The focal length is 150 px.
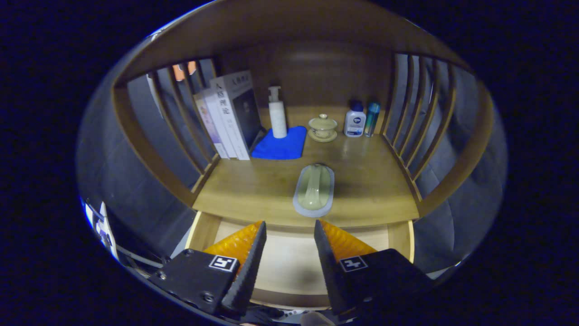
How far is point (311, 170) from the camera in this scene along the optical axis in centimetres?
28.0

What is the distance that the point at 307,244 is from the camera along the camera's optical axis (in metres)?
0.314

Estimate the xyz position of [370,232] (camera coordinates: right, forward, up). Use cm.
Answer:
(20.5, 30.9, -20.6)

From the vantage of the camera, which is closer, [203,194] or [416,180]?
[416,180]

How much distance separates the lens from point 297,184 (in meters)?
0.292

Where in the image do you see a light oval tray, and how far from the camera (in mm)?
(314,189), 243 mm

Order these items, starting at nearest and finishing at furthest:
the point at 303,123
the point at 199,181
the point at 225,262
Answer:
the point at 225,262
the point at 199,181
the point at 303,123

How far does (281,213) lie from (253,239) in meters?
0.169

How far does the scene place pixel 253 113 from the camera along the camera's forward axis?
0.404 metres

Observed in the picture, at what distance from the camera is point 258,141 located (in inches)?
16.90

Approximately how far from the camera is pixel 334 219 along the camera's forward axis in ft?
0.798

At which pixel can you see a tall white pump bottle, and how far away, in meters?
(277, 113), 0.394 meters

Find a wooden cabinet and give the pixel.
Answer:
(135, 135)

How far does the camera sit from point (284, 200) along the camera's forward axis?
0.288 metres

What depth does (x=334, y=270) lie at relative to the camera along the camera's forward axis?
0.201 ft

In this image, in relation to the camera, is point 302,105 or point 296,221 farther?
point 302,105

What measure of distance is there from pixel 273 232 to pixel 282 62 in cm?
53.5

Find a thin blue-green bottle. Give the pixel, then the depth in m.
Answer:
[372, 118], 0.383 m

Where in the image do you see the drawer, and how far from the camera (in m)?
(289, 258), 0.288 m

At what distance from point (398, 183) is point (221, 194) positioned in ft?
1.387

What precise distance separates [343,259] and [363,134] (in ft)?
1.536

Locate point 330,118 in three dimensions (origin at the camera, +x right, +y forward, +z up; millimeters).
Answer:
(117, 432, 171)

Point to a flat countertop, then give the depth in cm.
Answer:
[253, 189], 31.6 cm
